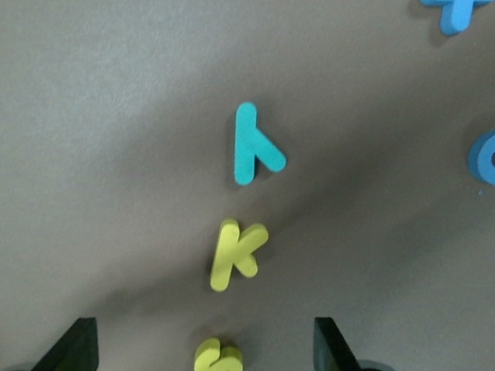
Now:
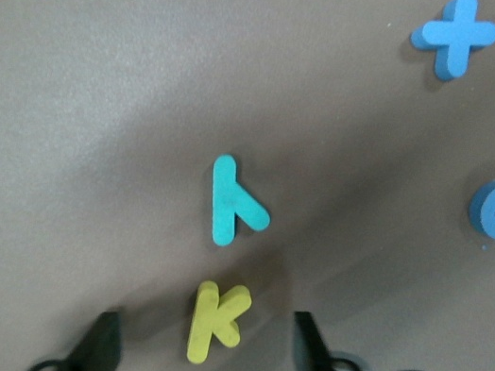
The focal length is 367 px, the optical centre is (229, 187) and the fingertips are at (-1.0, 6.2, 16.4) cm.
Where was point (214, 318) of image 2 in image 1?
[235, 251]
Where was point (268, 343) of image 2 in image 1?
[283, 276]
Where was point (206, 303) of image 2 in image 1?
[228, 236]
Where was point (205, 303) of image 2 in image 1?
[227, 236]
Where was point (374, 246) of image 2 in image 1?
[380, 191]
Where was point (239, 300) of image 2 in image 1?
[257, 235]
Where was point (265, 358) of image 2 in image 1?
[280, 289]
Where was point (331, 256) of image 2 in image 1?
[341, 198]
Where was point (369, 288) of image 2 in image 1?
[375, 229]
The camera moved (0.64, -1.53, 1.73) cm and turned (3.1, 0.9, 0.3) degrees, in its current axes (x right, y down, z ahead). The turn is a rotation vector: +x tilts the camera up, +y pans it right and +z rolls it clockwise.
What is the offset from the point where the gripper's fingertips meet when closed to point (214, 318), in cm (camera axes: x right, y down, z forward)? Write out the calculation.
In image 1: (235, 251)
Lens distortion: small
Corrected for the turn = (235, 251) rotated by (-3.1, -0.9, -0.3) degrees = (230, 272)
Shift in y = 272 − 318 = -46 px
Pixels from centre = 272 − 187 = 85 px
Depth = (focal length × move down − pixels from centre × move ahead) / shift = (367 × (-1.53) − 85 × 1.73) / (-46) = (-561.51 − 147.05) / (-46) = -708.56 / (-46) = 15.4 cm
Right of the camera = (x − centre x) × depth / focal length = (214 − 229) × 15.4 / 367 = -0.6 cm
Down from the camera = (y − centre y) × depth / focal length = (318 − 187) × 15.4 / 367 = 5.5 cm
From the fingertips = (right, down, depth) − fingertips = (-0.6, 5.5, 15.4) − (-1.0, 6.2, 16.4) = (0.4, -0.7, -1.0) cm
Between the fingers? yes
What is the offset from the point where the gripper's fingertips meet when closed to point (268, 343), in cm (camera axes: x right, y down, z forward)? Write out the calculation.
In image 1: (283, 276)
Lens distortion: small
Corrected for the turn = (283, 276) rotated by (-3.1, -0.9, -0.3) degrees = (278, 297)
Shift in y = 297 − 343 = -46 px
Pixels from centre = 297 − 187 = 110 px
Depth = (focal length × move down − pixels from centre × move ahead) / shift = (367 × (-1.53) − 110 × 1.73) / (-46) = (-561.51 − 190.3) / (-46) = -751.81 / (-46) = 16.3 cm
Right of the camera = (x − centre x) × depth / focal length = (268 − 229) × 16.3 / 367 = 1.7 cm
Down from the camera = (y − centre y) × depth / focal length = (343 − 187) × 16.3 / 367 = 6.9 cm
From the fingertips = (right, down, depth) − fingertips = (1.7, 6.9, 16.3) − (-1.0, 6.2, 16.4) = (2.7, 0.7, -0.1) cm
Between the fingers? maybe
